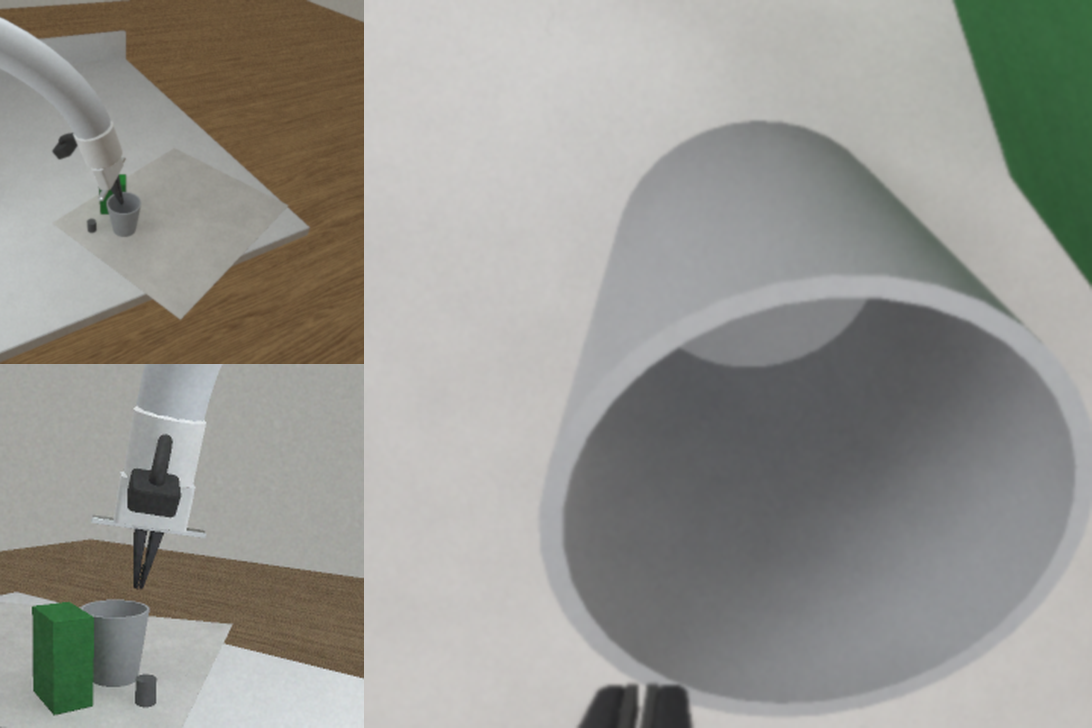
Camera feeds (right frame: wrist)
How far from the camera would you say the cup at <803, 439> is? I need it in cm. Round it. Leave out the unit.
22
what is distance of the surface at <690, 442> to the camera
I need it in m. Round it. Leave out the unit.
0.21
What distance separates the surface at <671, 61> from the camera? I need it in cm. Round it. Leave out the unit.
21
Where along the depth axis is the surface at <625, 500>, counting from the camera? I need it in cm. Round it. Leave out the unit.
19
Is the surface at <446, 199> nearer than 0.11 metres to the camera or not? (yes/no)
no
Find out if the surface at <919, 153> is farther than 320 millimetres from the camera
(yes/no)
no
